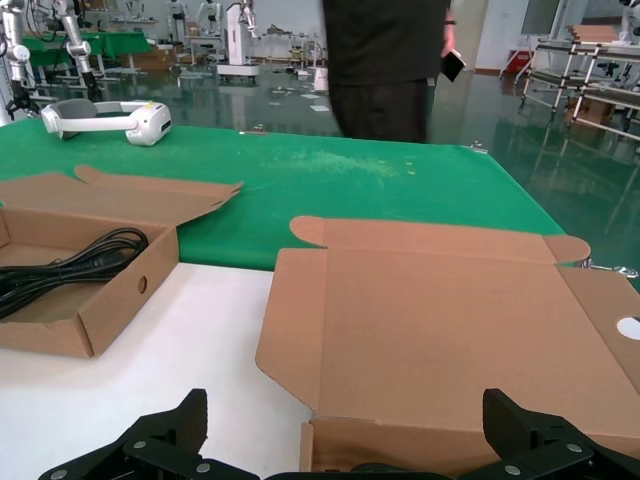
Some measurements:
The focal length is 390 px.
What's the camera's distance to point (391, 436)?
About 0.245 metres.
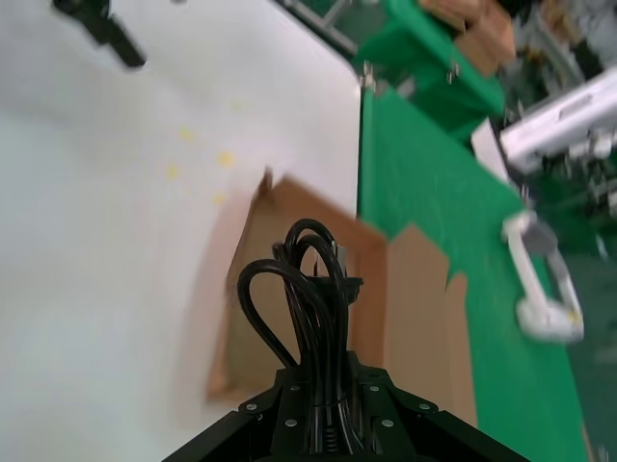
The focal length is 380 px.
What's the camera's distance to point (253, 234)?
About 0.439 metres.
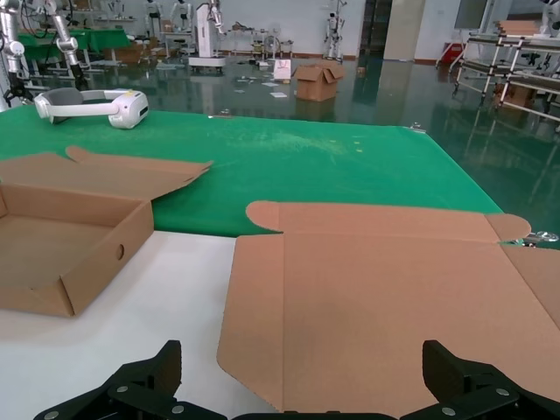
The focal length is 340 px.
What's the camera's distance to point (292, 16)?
About 5.295 metres.
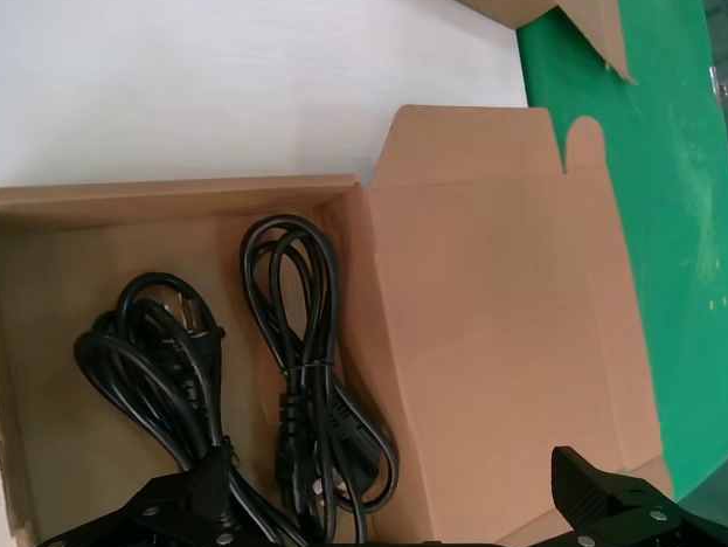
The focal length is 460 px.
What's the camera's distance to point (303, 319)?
About 0.285 metres.
